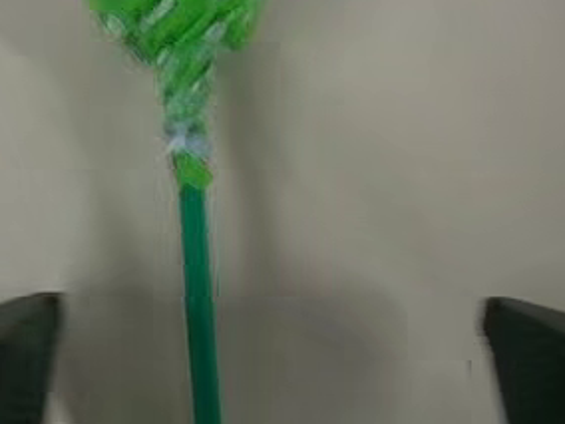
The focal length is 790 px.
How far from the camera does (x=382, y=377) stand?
10.6 cm

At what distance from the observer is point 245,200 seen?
110mm

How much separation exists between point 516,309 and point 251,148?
4.1cm

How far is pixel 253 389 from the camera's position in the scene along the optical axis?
0.344ft

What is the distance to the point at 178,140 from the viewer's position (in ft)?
0.325

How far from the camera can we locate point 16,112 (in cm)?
10.8

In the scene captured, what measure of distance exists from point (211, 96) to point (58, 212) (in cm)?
2.7

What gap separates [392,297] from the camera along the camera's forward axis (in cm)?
10.8

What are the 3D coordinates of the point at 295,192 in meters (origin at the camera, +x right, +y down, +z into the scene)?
(0.002, -0.003, 0.109)

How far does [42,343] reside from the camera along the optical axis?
87 mm

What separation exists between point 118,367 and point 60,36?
47 mm

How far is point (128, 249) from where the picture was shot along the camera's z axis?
10.7 cm

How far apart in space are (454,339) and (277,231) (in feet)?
0.093

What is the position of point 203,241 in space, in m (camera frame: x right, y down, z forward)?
(-0.010, 0.004, 0.100)

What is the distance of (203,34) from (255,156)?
20 mm

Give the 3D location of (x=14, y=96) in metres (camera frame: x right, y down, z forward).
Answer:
(-0.037, -0.016, 0.108)

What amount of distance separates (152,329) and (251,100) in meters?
0.035

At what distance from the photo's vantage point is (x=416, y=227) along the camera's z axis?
4.38 inches
